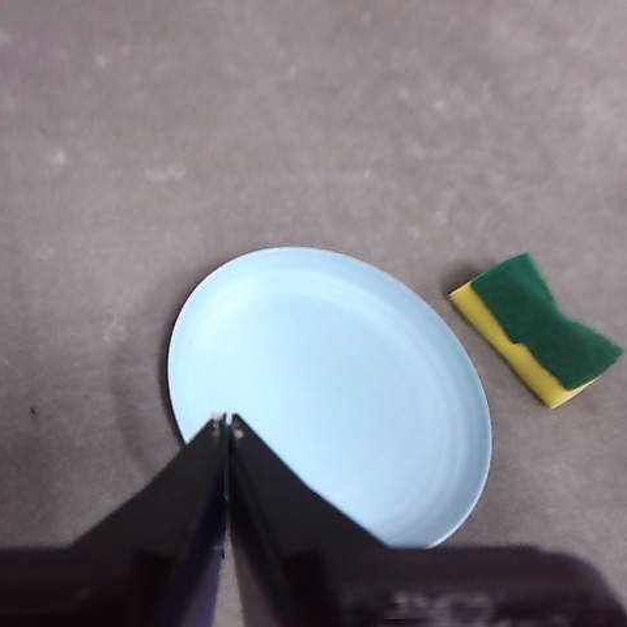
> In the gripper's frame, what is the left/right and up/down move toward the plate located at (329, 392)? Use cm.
right by 6.5 cm, down by 10.7 cm
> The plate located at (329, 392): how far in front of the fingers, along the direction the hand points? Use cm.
22.1 cm
